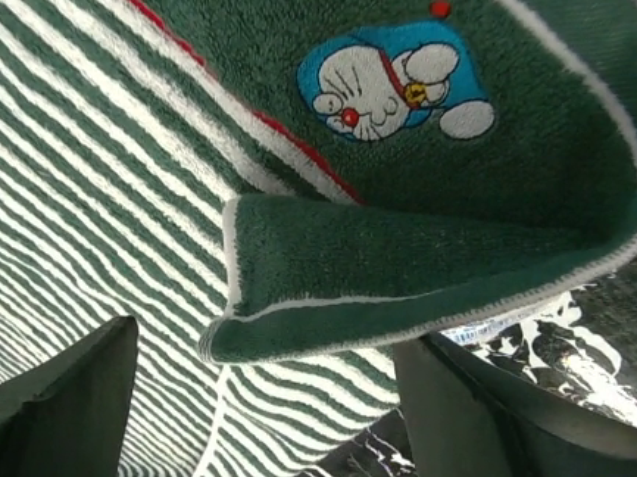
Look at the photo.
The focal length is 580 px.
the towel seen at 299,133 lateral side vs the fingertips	right
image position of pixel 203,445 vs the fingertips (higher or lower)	lower
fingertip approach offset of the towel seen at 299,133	6 cm
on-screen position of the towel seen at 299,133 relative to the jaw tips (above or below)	above
